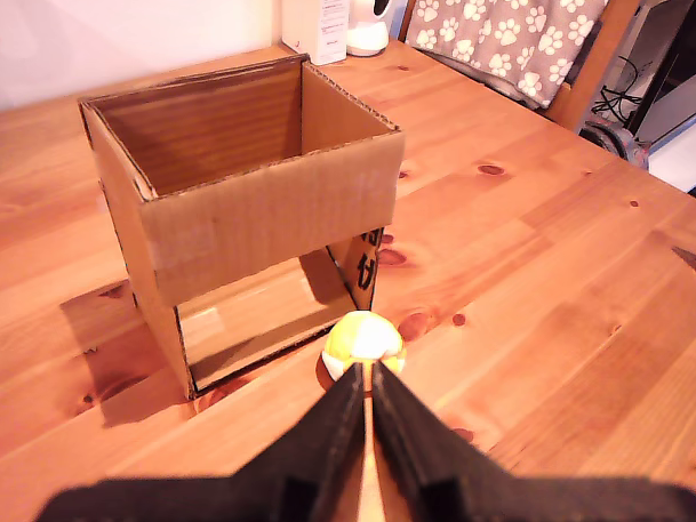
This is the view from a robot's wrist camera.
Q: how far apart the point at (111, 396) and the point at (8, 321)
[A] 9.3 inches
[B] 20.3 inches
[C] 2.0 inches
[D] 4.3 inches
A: [D]
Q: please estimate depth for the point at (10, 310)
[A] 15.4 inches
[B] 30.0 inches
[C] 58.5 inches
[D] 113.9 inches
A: [A]
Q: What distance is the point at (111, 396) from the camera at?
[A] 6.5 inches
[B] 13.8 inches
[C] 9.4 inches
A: [B]
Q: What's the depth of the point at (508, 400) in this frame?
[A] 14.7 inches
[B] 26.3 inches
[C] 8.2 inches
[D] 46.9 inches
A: [A]
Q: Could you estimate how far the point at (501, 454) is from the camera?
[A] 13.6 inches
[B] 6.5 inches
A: [A]
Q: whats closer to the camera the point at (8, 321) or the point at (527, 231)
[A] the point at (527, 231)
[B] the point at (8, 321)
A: [B]
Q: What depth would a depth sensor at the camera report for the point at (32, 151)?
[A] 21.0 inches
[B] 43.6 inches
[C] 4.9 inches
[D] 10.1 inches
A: [A]
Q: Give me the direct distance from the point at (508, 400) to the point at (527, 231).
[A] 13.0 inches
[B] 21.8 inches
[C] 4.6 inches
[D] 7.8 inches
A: [D]
